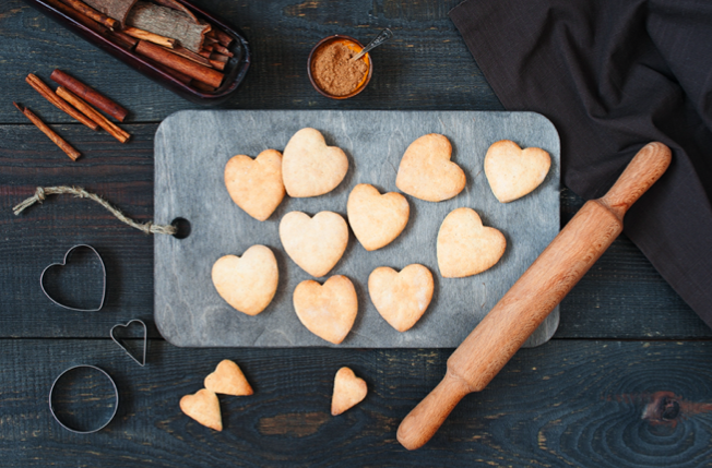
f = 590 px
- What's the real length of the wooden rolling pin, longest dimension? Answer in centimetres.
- 34.9 centimeters
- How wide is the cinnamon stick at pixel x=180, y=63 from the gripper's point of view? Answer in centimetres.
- 1.3 centimeters
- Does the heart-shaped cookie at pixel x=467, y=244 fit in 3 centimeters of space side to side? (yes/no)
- no
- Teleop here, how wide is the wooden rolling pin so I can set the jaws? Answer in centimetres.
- 3.9 centimeters
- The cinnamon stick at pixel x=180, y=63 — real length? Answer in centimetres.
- 8.4 centimeters
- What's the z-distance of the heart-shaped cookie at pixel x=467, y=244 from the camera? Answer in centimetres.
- 55.2 centimeters
